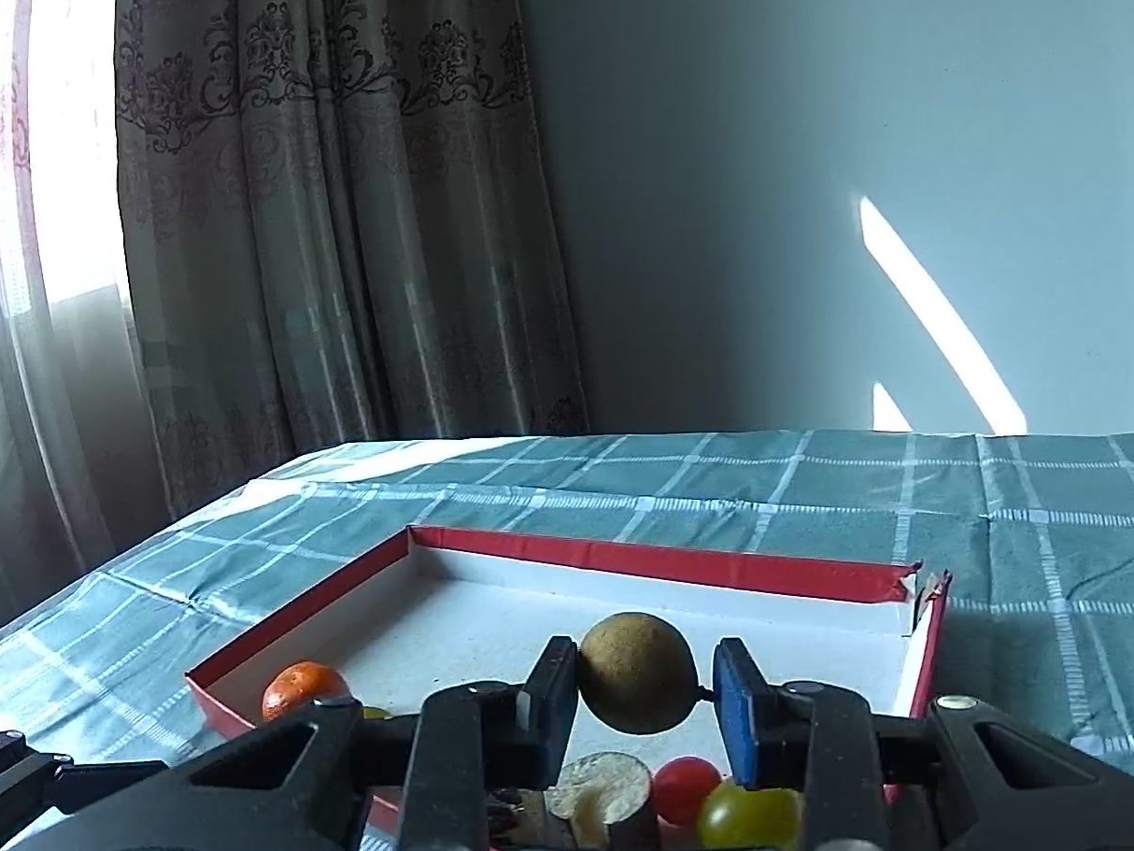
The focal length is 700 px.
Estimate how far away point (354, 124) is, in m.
0.960
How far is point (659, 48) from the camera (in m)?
1.075
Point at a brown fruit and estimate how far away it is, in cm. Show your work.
Position in the image: (639, 680)
Endpoints: (625, 613), (647, 733)
Span in pixels = √((647 - 625)² + (733 - 613)²) = 122 px
True span ≈ 2.4 cm
Distance from the camera = focal length · true span / span in pixels = 700 · 2.4 / 122 = 13.8 cm
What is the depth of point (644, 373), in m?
1.364
